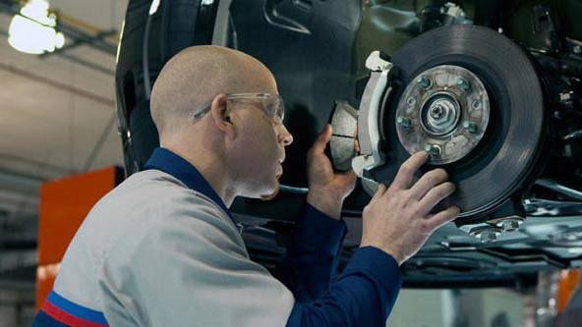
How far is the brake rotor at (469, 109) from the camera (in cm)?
134.5
